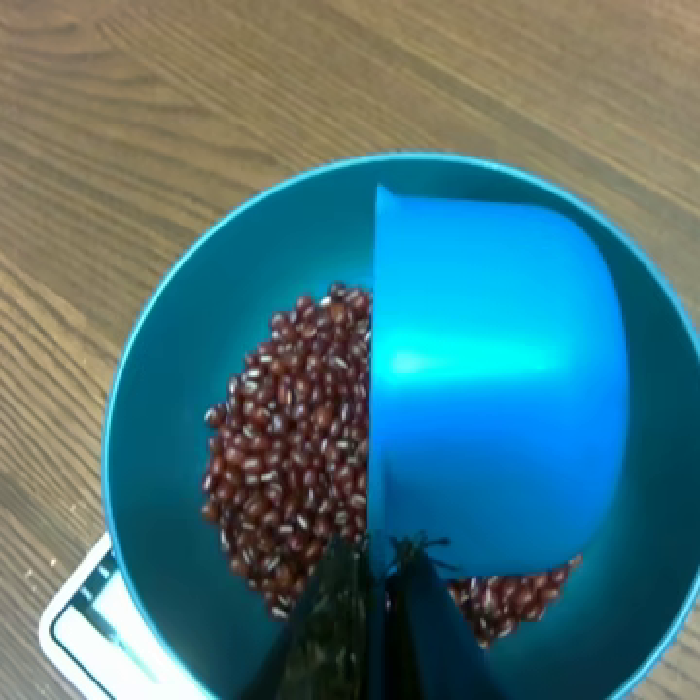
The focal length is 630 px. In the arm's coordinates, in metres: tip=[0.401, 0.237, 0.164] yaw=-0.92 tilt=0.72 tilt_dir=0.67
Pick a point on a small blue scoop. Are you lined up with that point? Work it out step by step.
Small blue scoop: at (498, 343)
Spot straight below the gripper: (399, 551)
Gap right in the picture: about 0.018 m
Gap up in the picture: about 0.037 m
Picture right, in the arm's axes = (cos(yaw), sin(yaw)) = (cos(-0.92), sin(-0.92)) = (0.606, -0.796)
Picture up, in the arm's axes = (-sin(yaw), cos(yaw)) = (0.796, 0.606)
Move = gap right * picture right + gap up * picture up = 0.018 * (0.606, -0.796) + 0.037 * (0.796, 0.606) = (0.040, 0.008) m
Target = tip + move = (0.401, 0.237) + (0.040, 0.008) = (0.441, 0.245) m
Distance to move = sqrt(0.040^2 + 0.008^2) = 0.041 m
Lined up (within 0.02 m)? 0.041 >= 0.02, so no
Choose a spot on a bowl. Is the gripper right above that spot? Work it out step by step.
Bowl: at (290, 244)
Spot straight below the gripper: (399, 551)
Gap right in the picture: about -0.036 m
Gap up in the picture: about 0.100 m
Picture right, in the arm's axes = (cos(yaw), sin(yaw)) = (cos(-0.92), sin(-0.92)) = (0.606, -0.796)
Picture up, in the arm's axes = (-sin(yaw), cos(yaw)) = (0.796, 0.606)
Move = gap right * picture right + gap up * picture up = -0.036 * (0.606, -0.796) + 0.100 * (0.796, 0.606) = (0.058, 0.089) m
Target = tip + move = (0.401, 0.237) + (0.058, 0.089) = (0.459, 0.326) m
Distance to move = sqrt(0.058^2 + 0.089^2) = 0.106 m
Lined up (within 0.02 m)? 0.106 >= 0.02, so no
